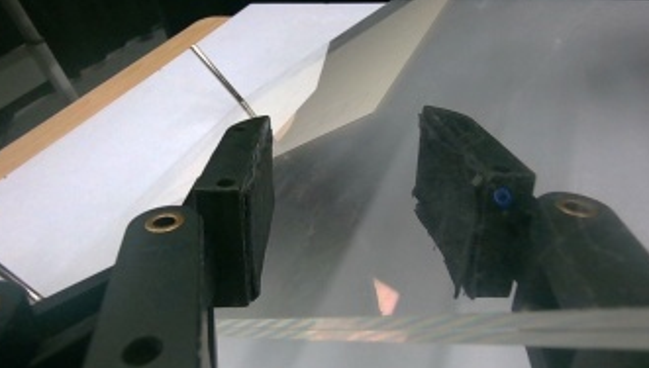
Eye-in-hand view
What's the z-distance of the spot at x=32, y=14 from the camera?
[A] 1.95 meters
[B] 7.33 meters
[C] 14.22 meters
[D] 3.78 meters
[A] 1.95 meters
How far does the spot at x=61, y=38 lie from the point of view of this shot?
[A] 1.28 meters
[B] 2.10 meters
[C] 0.78 meters
[B] 2.10 meters
For this image, determine the depth of the spot at x=142, y=290.
[A] 0.04 meters
[B] 0.02 meters
[C] 0.03 meters
[D] 0.06 meters
[D] 0.06 meters
Report the depth value at the spot at x=193, y=89.
[A] 0.45 meters
[B] 0.22 meters
[A] 0.45 meters
Less than 0.21 meters between the lens and the spot at x=242, y=177?
[A] No
[B] Yes
[B] Yes
What's the length of the vector from the spot at x=79, y=155 to the spot at x=61, y=38?
[A] 5.48 meters
[B] 2.16 meters
[C] 8.74 meters
[D] 3.44 meters
[B] 2.16 meters
The spot at x=208, y=122 is how far from the spot at x=193, y=89?
[A] 0.08 meters
[B] 0.04 meters
[A] 0.08 meters
